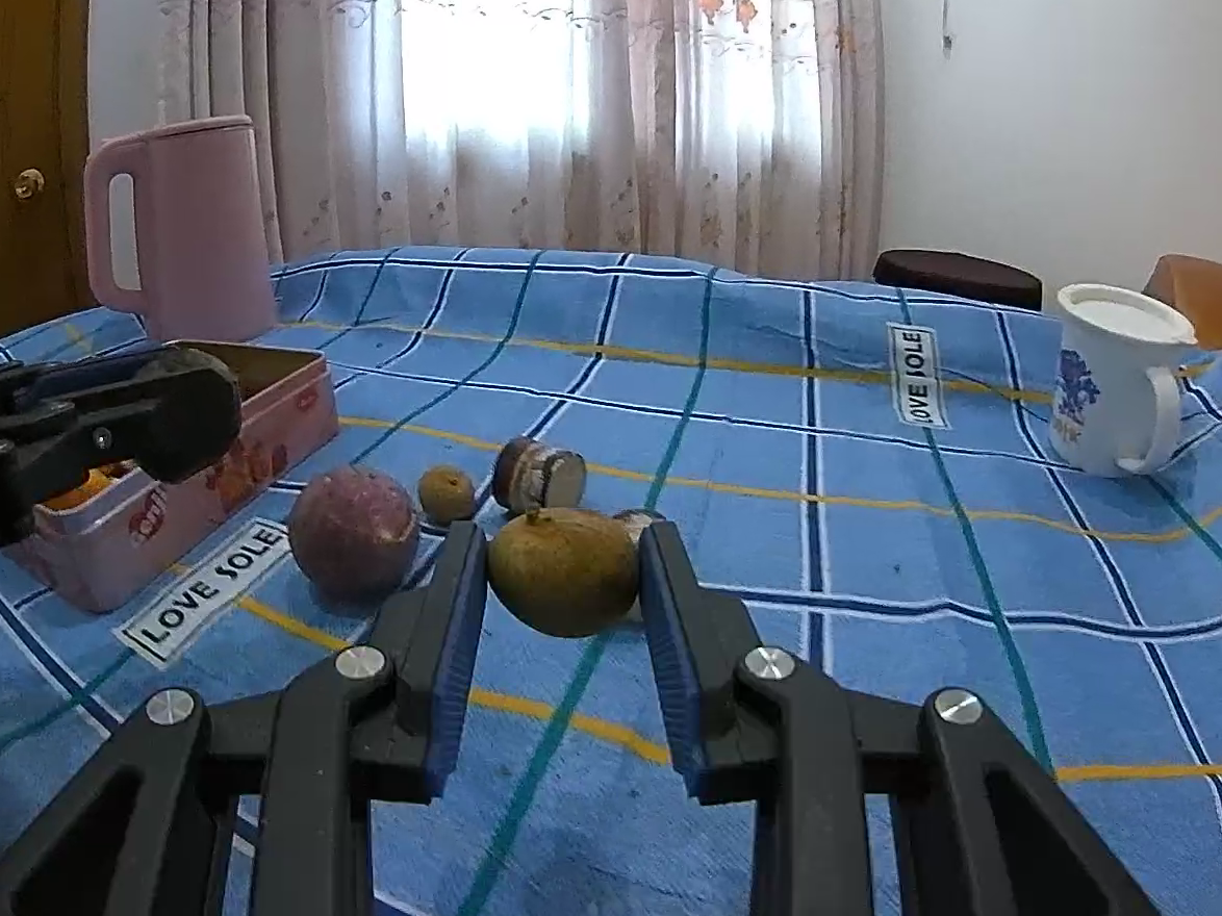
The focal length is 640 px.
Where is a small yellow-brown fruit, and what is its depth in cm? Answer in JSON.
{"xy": [563, 567], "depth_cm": 10.8}
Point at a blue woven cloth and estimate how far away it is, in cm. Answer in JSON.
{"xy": [766, 464], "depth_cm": 31.7}
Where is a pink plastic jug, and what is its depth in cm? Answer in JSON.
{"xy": [199, 233], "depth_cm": 50.8}
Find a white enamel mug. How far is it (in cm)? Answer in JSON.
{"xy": [1101, 328], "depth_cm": 25.8}
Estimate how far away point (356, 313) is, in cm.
57.6
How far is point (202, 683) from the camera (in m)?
0.175
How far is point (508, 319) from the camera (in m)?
0.518
